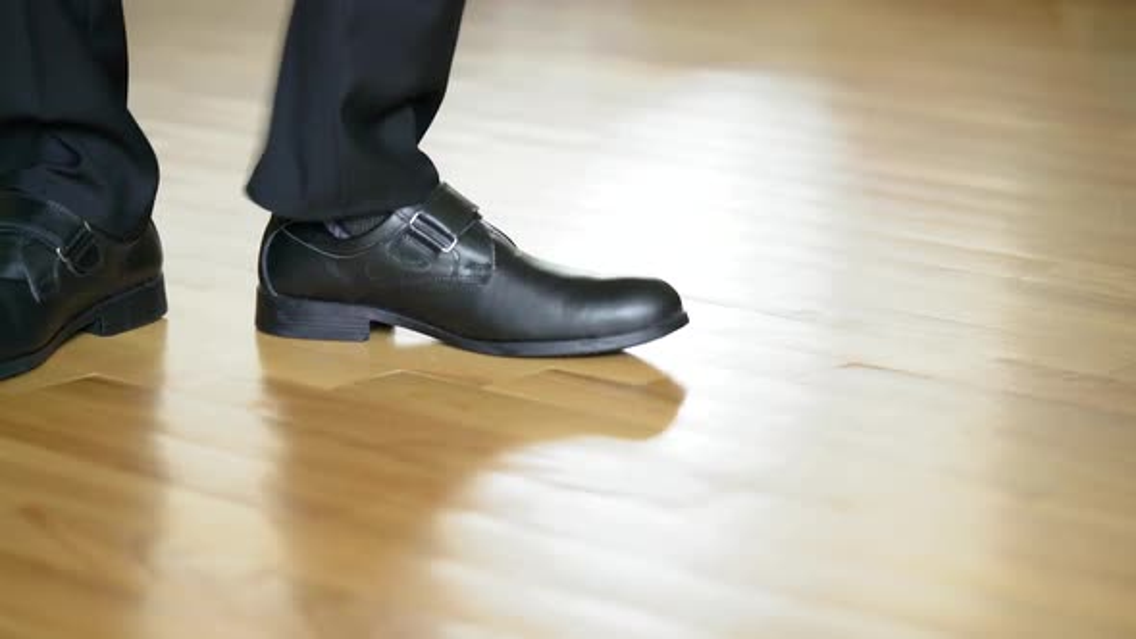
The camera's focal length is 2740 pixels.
In this picture, how far from the camera is the shoe heel at [310, 318] (m)? Digits only. Answer: 1.90
Is it pixel [1088, 235] or the shoe sole at [368, 316] that's closer to the camera? Answer: shoe sole at [368, 316]
Depth to the black leather shoe at [449, 289], please. Use m. Digits only. Answer: 1.87
camera to pixel [10, 401] distance pls
Use m. Digits only. Answer: 1.76
Please give distance of the black leather shoe at [449, 289] from the shoe heel at [310, 318]. Use m. Digits only. Answer: 0.11
Find the depth of pixel [542, 355]. Use m. Digits only. Answer: 1.86
I'd like the distance from the camera to pixel [393, 501]. Use m. Digits only. Answer: 1.63
